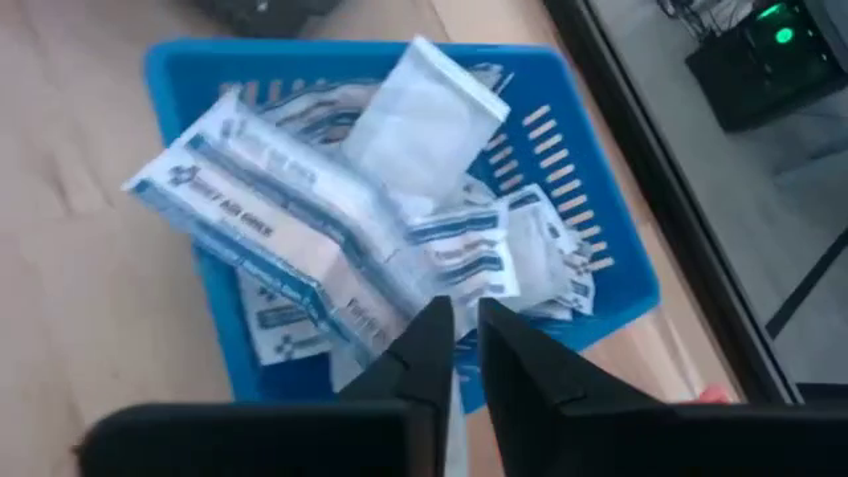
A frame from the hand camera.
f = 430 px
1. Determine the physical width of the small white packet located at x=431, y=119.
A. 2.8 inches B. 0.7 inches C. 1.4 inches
C
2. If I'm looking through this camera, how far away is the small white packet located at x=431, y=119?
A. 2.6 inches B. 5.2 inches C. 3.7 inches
B
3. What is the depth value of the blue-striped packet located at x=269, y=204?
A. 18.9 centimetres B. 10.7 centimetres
B
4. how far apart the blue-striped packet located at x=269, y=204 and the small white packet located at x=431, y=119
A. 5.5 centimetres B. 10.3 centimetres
A
